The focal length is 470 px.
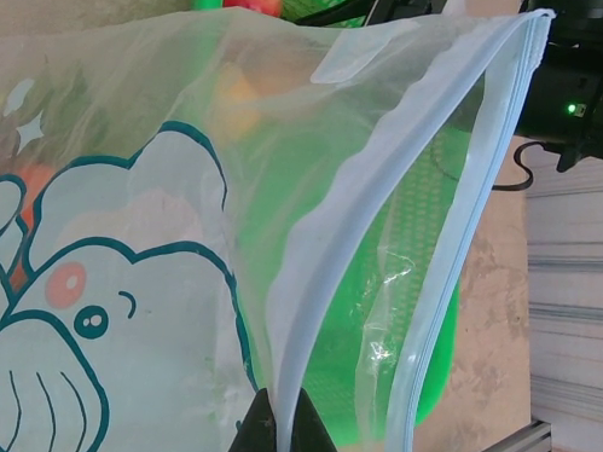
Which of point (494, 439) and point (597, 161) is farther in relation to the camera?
point (597, 161)

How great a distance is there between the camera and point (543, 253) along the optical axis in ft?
2.461

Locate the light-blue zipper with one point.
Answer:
(458, 232)

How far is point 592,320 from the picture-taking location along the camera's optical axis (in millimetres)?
698

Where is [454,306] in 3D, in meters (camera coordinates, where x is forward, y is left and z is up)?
(0.405, -0.130, -0.068)

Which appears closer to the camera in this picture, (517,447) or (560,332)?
(517,447)

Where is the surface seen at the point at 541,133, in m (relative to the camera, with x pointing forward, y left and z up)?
(0.287, -0.141, 0.054)

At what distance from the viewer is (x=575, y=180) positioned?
71.7 centimetres

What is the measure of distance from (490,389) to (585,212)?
298 mm

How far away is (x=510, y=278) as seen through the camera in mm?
672

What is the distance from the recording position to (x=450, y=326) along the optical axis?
0.400 meters

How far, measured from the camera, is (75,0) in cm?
30.7

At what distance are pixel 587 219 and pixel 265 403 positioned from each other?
2.478 feet

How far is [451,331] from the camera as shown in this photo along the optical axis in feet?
1.313

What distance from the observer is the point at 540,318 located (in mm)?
752

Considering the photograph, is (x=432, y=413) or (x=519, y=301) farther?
(x=519, y=301)

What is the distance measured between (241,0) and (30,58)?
144 mm

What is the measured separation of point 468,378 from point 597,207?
0.321 m
